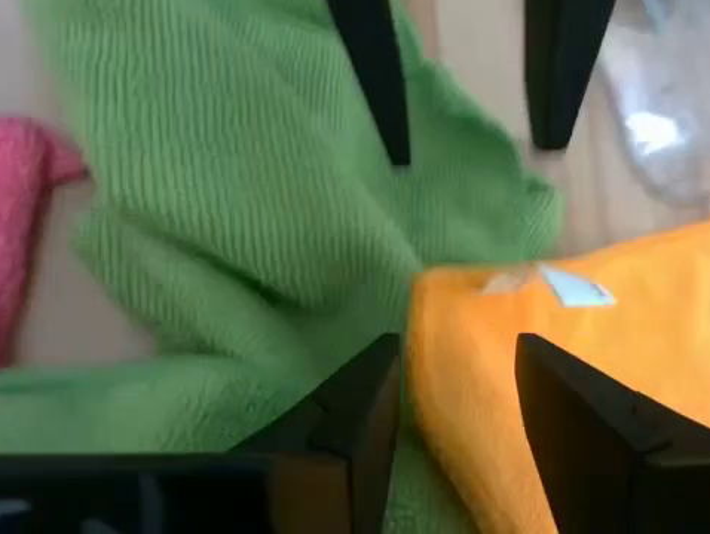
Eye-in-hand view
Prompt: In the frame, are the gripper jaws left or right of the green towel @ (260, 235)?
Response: Right

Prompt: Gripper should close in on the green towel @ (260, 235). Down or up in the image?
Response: Up

